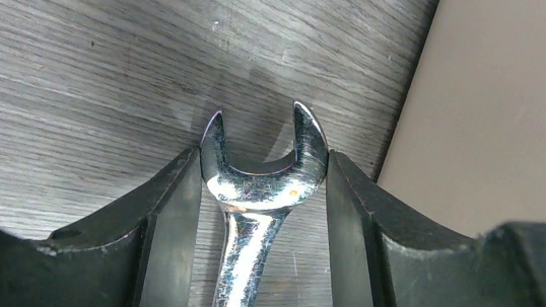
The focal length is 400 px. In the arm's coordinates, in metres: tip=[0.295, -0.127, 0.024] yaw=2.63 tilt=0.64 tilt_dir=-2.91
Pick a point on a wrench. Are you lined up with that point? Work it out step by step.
Wrench: at (257, 199)
Where the gripper would land if lowered vertically: (259, 159)
Gap right in the picture ≈ -0.005 m
Gap up in the picture ≈ -0.009 m
Picture right, in the arm's axes = (cos(yaw), sin(yaw)) = (cos(2.63), sin(2.63)) = (-0.872, 0.490)
Picture up, in the arm's axes = (-sin(yaw), cos(yaw)) = (-0.490, -0.872)
Move = gap right * picture right + gap up * picture up = -0.005 * (-0.872, 0.490) + (-0.009) * (-0.490, -0.872) = (0.009, 0.005) m
Goal = tip + move = (0.295, -0.127) + (0.009, 0.005) = (0.304, -0.122) m
Length of the move = sqrt(0.009^2 + 0.005^2) = 0.010 m
Lined up (within 0.02 m)? 0.010 < 0.02, so yes
